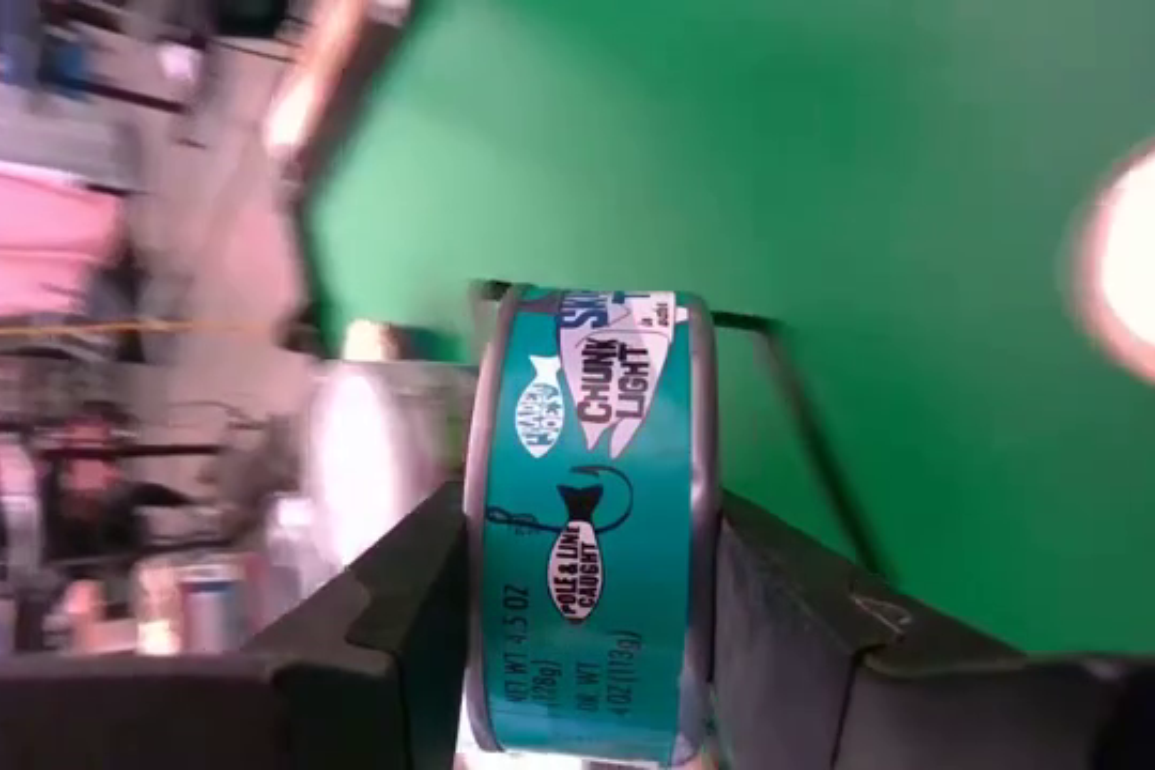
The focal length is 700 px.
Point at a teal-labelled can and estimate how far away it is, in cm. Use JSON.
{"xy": [591, 458], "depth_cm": 8.9}
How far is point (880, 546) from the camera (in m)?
0.301
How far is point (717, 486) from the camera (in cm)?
9.0
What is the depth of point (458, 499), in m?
0.097
